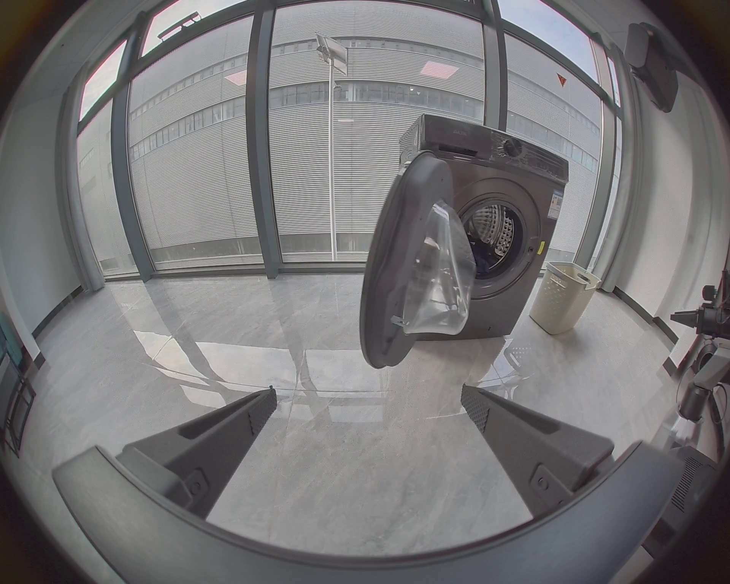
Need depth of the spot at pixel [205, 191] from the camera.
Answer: 107.9 cm.
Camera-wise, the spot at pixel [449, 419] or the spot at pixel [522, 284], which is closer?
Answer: The spot at pixel [449, 419].
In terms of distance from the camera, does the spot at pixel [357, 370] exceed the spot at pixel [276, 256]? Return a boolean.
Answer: False
